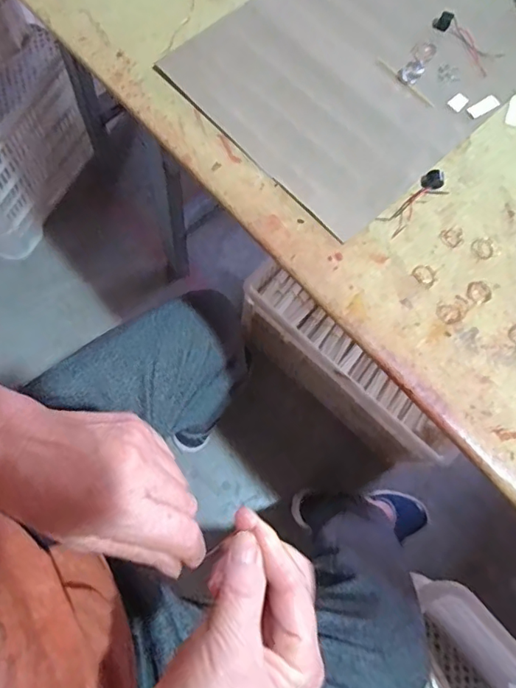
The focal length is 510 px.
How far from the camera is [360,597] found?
59.8 cm

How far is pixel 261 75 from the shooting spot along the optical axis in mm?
372

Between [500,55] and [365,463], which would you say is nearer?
[500,55]

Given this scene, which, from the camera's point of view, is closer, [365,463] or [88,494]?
[88,494]

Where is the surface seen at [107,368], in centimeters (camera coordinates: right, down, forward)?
(-15.8, 2.5, 52.3)

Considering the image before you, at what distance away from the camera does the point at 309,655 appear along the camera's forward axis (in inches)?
10.32

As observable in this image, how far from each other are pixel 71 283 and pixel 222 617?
985 millimetres

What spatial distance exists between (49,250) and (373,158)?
0.954 m

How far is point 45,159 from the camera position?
105.6 cm

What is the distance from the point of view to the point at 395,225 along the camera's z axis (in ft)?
1.209

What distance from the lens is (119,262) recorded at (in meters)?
1.162

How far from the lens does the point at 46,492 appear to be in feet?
0.847

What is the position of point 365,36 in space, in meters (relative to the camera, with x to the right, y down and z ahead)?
(0.087, -0.252, 0.411)

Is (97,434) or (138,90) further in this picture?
(138,90)

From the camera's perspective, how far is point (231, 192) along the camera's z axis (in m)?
0.362

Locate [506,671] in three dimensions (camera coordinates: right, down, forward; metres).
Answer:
(0.336, 0.447, 0.746)

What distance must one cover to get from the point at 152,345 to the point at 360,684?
15.13 inches

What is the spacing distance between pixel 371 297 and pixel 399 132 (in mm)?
141

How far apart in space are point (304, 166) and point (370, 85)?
0.095 metres

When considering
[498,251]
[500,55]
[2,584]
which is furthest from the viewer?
[500,55]

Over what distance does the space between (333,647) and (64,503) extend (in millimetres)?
386

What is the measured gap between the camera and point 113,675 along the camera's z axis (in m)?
0.387

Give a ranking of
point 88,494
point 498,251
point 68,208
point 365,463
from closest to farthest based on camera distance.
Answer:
point 88,494, point 498,251, point 365,463, point 68,208
